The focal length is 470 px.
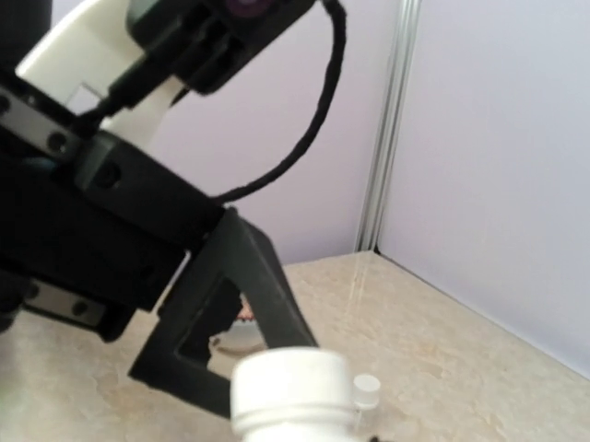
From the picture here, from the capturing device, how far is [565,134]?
63.4 centimetres

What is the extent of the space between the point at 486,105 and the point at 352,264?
373 mm

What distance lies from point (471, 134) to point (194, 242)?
2.381ft

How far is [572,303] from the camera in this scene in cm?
64.3

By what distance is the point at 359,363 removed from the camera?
590 mm

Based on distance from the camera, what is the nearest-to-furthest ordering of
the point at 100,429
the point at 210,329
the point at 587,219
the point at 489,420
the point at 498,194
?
the point at 210,329 < the point at 100,429 < the point at 489,420 < the point at 587,219 < the point at 498,194

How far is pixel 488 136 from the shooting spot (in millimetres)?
747

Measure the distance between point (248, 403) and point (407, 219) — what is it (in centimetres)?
86.7

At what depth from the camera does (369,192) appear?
965 mm

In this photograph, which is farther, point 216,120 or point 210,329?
point 216,120

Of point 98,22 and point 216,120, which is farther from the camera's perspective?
point 216,120

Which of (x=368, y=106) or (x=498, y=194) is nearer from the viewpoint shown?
(x=498, y=194)

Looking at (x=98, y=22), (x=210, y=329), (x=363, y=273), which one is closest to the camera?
(x=98, y=22)

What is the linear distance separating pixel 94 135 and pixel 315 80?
70.4 cm

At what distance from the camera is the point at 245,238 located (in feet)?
0.493

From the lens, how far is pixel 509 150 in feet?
2.352

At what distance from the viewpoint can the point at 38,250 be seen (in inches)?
5.00

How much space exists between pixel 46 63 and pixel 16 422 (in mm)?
429

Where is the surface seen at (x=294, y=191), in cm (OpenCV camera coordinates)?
(0.7, -5.5, 85.5)

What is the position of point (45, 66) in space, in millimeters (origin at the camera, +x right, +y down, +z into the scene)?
(-70, -44, 121)

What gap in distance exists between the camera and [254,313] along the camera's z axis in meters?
0.137

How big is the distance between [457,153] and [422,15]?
275 millimetres

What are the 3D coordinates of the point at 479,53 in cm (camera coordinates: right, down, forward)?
(32.1, -28.5, 74.1)
